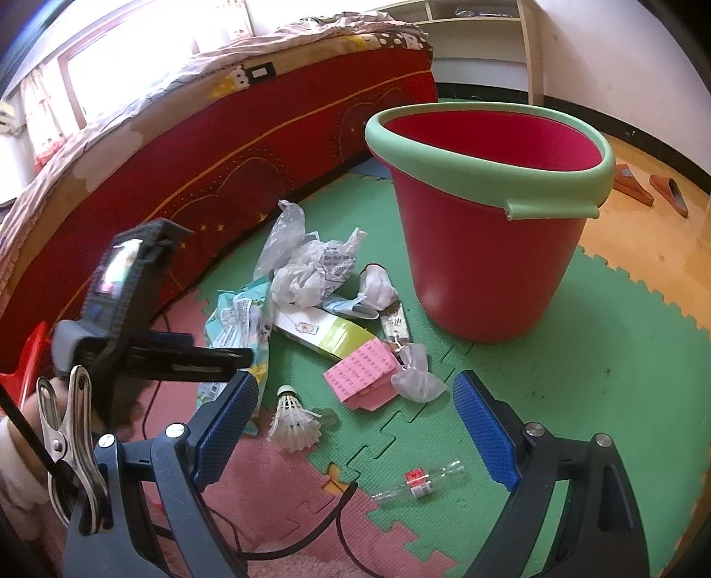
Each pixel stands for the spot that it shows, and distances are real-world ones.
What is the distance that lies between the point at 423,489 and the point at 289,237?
1.325 feet

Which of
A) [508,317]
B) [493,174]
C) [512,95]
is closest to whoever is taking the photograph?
[493,174]

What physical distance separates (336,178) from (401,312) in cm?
57.7

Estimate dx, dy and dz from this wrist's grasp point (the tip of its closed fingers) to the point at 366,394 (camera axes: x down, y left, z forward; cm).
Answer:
(6.9, -1.0, 15.9)

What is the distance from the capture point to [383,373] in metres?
0.284

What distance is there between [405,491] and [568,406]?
0.757 ft

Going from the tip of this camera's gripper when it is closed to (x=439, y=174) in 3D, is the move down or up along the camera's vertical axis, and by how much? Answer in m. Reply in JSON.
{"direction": "up", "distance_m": 0.125}

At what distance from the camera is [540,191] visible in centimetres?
14.0

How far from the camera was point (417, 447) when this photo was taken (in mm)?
270

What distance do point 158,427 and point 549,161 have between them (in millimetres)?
732

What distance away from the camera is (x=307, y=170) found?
2.253 feet

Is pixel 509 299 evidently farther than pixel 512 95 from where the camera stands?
No

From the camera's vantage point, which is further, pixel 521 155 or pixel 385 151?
pixel 521 155

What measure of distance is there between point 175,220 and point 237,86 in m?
0.339

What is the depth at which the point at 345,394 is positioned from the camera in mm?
274

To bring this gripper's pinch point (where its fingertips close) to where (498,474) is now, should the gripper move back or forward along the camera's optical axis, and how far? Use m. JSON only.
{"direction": "back", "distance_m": 0.057}

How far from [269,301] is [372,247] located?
24.0 cm

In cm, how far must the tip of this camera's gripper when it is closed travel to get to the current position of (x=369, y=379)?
15.9

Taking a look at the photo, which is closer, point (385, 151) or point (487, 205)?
point (487, 205)

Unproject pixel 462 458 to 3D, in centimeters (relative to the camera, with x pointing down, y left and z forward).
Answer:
(17.9, -11.9, 25.1)

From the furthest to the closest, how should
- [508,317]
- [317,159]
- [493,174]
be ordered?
[317,159], [508,317], [493,174]

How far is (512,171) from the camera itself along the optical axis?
0.468ft

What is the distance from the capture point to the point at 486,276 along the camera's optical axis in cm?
23.6

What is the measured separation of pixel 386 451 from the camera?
0.270m

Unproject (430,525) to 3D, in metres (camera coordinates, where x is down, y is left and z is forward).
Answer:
(0.236, -0.078, 0.204)

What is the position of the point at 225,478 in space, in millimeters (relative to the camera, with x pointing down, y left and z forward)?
(233, 169, 268)

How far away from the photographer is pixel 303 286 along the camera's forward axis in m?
0.373
